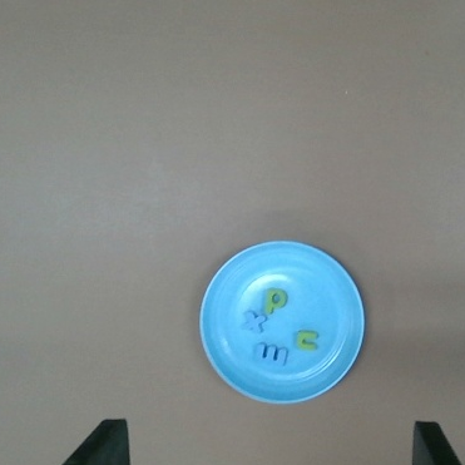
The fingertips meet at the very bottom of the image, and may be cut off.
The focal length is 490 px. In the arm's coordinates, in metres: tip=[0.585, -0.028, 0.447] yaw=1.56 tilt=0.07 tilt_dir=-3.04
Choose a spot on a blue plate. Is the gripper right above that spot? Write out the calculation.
Blue plate: pixel (281, 316)
Spot straight below the gripper: (296, 307)
Offset right in the image ≈ -0.019 m
Offset up in the image ≈ -0.011 m
Image right, in the arm's axes = (cos(yaw), sin(yaw)) = (cos(1.56), sin(1.56)) = (0.011, 1.000)
Image up, in the arm's axes = (-sin(yaw), cos(yaw)) = (-1.000, 0.011)
Move = offset right × image right + offset up × image up = -0.019 × (0.011, 1.000) + (-0.011) × (-1.000, 0.011) = (0.011, -0.019) m
Goal = tip + move = (0.585, -0.028) + (0.011, -0.019) = (0.596, -0.047) m
Distance to move = √(0.011² + (-0.019)²) = 0.022 m
Lined up (within 0.02 m)? 0.022 ≥ 0.02, so no
